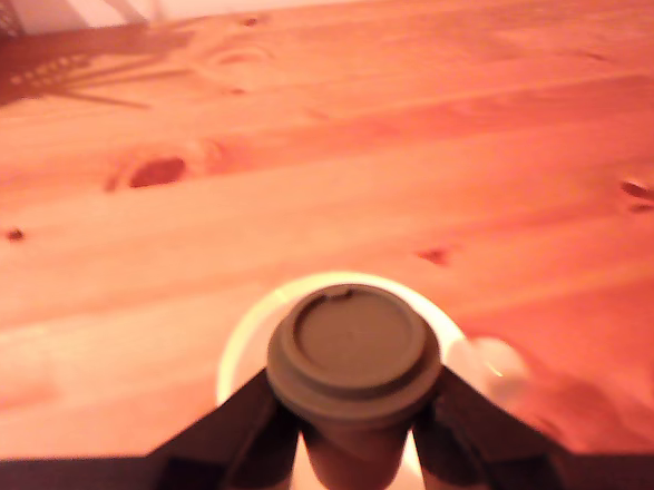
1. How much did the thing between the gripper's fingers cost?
Can't tell from the photo.
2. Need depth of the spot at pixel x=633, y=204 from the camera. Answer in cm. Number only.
32.0
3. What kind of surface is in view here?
It's a wooden surface with visible grain and dark knots.
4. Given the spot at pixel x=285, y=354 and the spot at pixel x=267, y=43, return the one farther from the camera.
spot at pixel x=267, y=43
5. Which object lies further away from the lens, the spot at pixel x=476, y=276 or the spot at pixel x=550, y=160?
spot at pixel x=550, y=160
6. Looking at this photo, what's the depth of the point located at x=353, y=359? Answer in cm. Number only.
9.7
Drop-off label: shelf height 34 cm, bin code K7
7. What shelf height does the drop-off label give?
34 cm
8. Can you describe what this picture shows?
A dark gripper holds a brownish object with a round, lid-like top above a pale round item, in warm reddish light.
